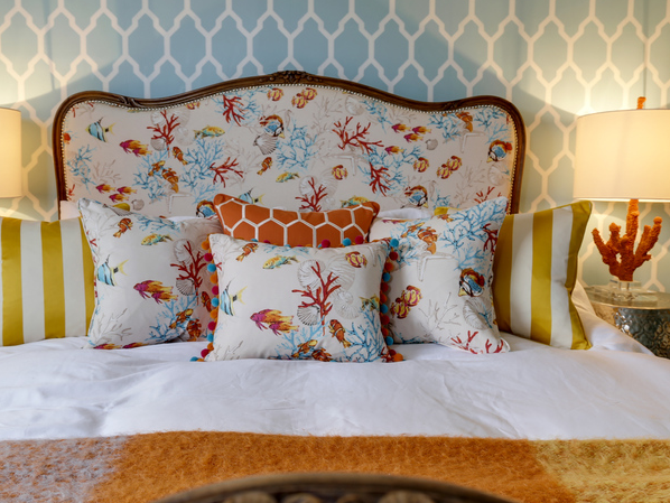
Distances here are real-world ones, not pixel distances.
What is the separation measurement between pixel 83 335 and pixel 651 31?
102 inches

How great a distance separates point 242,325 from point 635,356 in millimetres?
1027

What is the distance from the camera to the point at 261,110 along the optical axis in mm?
2238

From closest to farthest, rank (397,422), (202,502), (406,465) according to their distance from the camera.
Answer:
1. (202,502)
2. (406,465)
3. (397,422)

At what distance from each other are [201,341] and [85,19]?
1.47m

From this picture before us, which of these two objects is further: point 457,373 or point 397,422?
point 457,373

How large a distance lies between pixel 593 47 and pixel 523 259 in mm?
1290

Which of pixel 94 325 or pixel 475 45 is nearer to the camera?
pixel 94 325

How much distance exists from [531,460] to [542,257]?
0.94 meters

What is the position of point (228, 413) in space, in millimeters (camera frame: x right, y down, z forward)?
(-205, 309, 1064)

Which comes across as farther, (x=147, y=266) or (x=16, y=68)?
(x=16, y=68)

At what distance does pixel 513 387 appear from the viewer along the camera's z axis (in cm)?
128

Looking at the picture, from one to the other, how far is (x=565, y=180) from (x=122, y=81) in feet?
6.39

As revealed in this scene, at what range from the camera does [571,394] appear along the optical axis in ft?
4.02

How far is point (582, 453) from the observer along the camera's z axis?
939 mm

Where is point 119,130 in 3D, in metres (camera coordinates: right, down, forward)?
(-0.86, -0.48, 2.18)

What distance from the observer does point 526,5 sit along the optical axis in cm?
242

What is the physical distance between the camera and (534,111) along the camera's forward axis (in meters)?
2.48

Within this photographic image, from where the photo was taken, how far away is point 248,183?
7.38 feet

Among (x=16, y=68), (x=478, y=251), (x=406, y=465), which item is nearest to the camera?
(x=406, y=465)

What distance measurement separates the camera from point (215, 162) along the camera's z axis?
2.23 metres

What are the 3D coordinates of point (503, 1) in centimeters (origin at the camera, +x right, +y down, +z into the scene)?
(71, -106, 241)

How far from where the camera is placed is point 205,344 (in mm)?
1620
